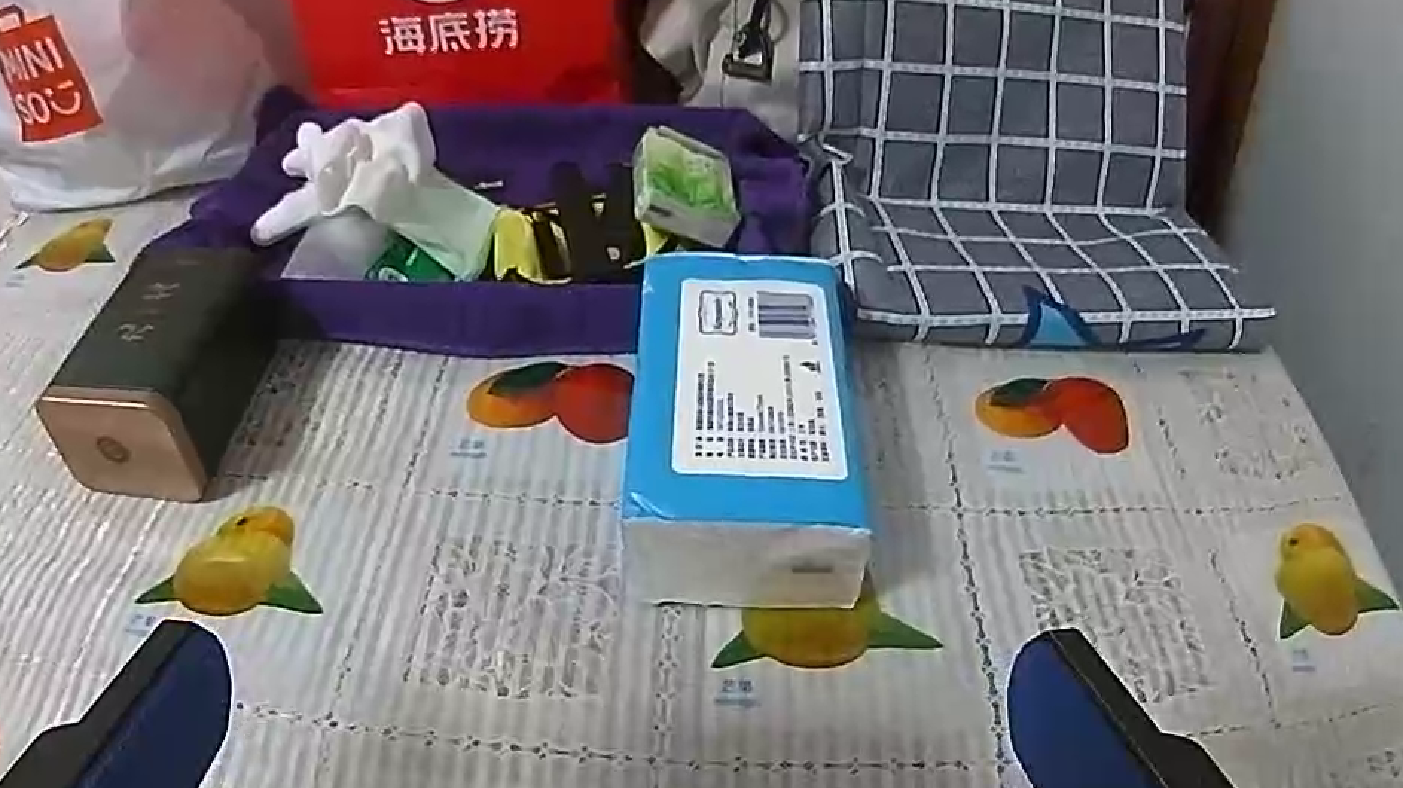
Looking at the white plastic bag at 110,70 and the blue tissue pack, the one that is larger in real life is the white plastic bag.
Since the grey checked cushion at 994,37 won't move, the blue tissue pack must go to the right in the image to meet it.
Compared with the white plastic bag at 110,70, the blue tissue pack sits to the right in the photo.
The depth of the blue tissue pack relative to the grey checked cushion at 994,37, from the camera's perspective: closer.
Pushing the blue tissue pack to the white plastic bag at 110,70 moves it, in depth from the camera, farther
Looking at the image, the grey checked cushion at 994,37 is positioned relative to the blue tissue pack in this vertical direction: up.
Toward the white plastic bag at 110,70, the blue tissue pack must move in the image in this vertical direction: up.
